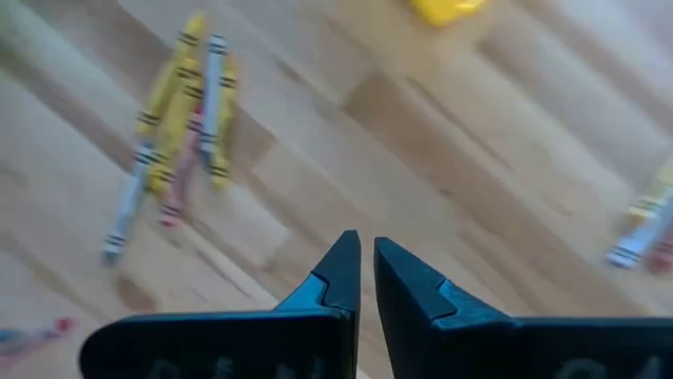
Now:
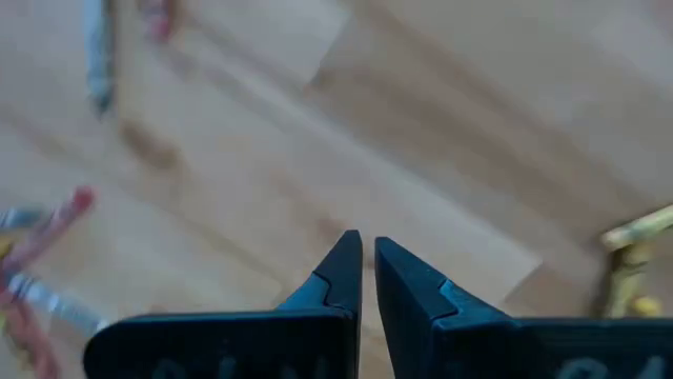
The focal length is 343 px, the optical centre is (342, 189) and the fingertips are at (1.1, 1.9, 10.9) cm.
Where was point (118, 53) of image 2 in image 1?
[135, 230]
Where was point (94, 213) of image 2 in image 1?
[69, 338]
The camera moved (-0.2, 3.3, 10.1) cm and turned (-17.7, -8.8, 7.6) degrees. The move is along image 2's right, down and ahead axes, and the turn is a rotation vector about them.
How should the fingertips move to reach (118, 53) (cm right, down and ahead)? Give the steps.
Match in image 1: (135, 230)
Lens distortion: small
With the camera's turn undone = (135, 230) rotated by (17.7, 8.8, -7.6) degrees = (201, 146)
Shift in y = 146 - 53 = 93 px
Pixels from centre = 146 - 189 = -43 px
Depth = (focal length * move down - pixels from centre * move ahead) / shift = (343 * 3.3 - (-43) * 10.1) / 93 = (1131.9 - (-434.3)) / 93 = 1566.2 / 93 = 16.8 cm
Right of the camera ≈ -11.1 cm
Down from the camera ≈ -6.8 cm
From the fingertips = (right, down, depth) - fingertips = (-11.1, -6.8, 16.8) - (1.1, 1.9, 10.9) = (-12.2, -8.7, 5.9) cm
If I closed now, would that point be between the fingertips? no
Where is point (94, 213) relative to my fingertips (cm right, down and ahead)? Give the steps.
Match in image 1: (69, 338)
Lens distortion: small
With the camera's turn undone = (69, 338) rotated by (17.7, 8.8, -7.6) degrees = (176, 241)
Shift in x = 176 - 94 = 82 px
Pixels from centre = 176 - 342 = -166 px
Depth = (focal length * move right - pixels from centre * move ahead) / shift = (343 * (-0.2) - (-166) * 10.1) / 82 = (-68.6 - (-1676.6)) / 82 = 1608 / 82 = 19.6 cm
Right of the camera ≈ -14.4 cm
Down from the camera ≈ 1.4 cm
From the fingertips = (right, down, depth) - fingertips = (-14.4, 1.4, 19.6) - (1.1, 1.9, 10.9) = (-15.5, -0.5, 8.7) cm
If I closed now, would that point be between the fingertips? no
